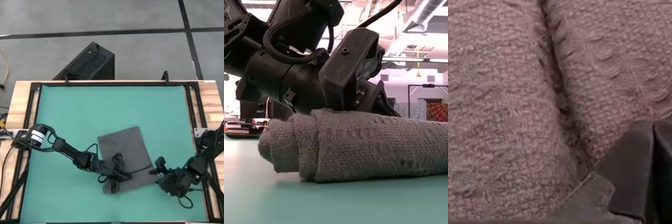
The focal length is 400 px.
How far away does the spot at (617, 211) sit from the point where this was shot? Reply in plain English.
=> Its depth is about 6cm.
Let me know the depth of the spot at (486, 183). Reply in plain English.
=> About 12cm from the camera.
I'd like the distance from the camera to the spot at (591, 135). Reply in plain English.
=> Approximately 11cm.
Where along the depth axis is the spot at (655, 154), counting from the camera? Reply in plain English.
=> Roughly 9cm.
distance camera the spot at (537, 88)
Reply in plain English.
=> It's about 13cm away.
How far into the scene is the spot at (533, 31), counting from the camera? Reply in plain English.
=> I'd say 14cm.
